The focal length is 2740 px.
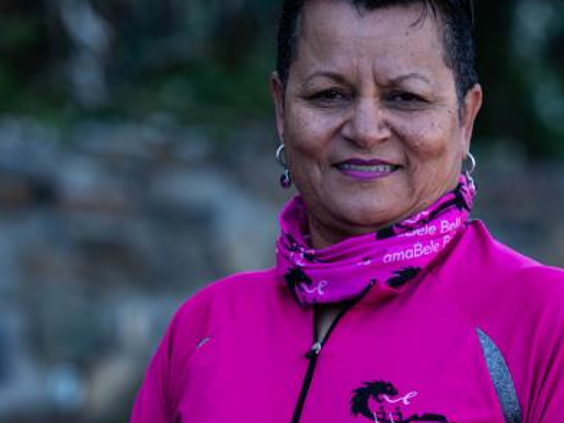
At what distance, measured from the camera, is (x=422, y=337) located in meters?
3.66

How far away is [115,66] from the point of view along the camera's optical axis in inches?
782

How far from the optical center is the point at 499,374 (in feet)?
11.5

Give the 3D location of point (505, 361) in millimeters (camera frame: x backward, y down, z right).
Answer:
(-3514, 193, 287)

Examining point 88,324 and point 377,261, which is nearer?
point 377,261

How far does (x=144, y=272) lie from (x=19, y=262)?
755 millimetres

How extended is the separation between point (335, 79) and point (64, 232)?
29.5ft

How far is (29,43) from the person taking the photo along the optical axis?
18410mm

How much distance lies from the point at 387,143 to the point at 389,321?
317 millimetres

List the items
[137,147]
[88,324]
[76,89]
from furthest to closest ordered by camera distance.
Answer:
[76,89]
[137,147]
[88,324]

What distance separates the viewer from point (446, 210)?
3.96 meters

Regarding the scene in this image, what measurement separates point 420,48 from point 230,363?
0.53m

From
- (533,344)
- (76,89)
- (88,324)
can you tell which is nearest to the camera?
(533,344)

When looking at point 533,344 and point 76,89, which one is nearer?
point 533,344

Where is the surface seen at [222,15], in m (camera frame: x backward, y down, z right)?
(-21.00, -1.50, -0.46)

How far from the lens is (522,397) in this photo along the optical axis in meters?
3.47

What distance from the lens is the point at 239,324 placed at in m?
4.06

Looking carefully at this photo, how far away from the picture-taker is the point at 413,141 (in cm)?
392

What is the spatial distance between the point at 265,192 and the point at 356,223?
10.9 meters

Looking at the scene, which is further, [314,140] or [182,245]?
[182,245]

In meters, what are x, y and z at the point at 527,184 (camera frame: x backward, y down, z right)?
(-15.96, -0.16, 1.43)

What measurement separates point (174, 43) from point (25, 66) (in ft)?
8.33

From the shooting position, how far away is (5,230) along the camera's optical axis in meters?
12.8
